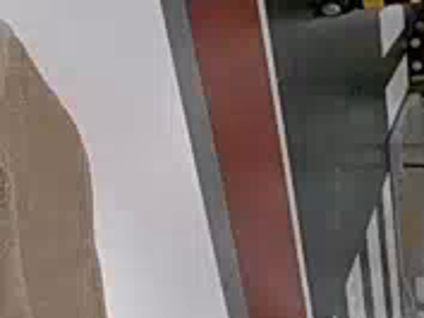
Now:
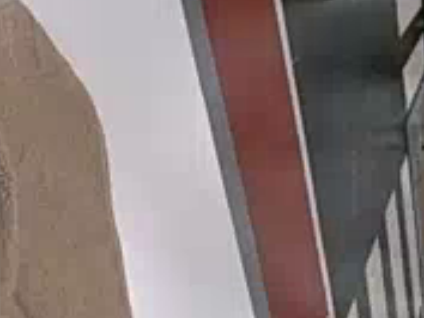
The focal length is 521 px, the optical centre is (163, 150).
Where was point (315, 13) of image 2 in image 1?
[299, 32]
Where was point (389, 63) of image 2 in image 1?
[372, 82]
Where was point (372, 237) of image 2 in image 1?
[353, 256]
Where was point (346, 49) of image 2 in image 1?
[330, 67]
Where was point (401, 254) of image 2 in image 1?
[381, 272]
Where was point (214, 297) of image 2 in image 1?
[192, 316]
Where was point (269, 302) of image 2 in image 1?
out of view
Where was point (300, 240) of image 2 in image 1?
[282, 256]
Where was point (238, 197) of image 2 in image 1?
[221, 212]
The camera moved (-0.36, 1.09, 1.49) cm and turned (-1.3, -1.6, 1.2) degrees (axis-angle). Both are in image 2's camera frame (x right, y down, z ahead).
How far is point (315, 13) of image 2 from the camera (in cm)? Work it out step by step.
In image 1: (299, 32)
Lens distortion: small
Without the rotation = (299, 32) rotated by (1.3, 1.6, -1.2) degrees = (313, 16)
Disparity in y = 16 - 13 = 3 px, too small to triangulate
Depth ≈ 365.4 cm
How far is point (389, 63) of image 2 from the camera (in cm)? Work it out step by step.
In image 1: (372, 82)
Lens distortion: small
Without the rotation = (372, 82) rotated by (1.3, 1.6, -1.2) degrees = (388, 64)
Disparity in x = 388 - 389 = -1 px, too small to triangulate
Depth ≈ 570.9 cm
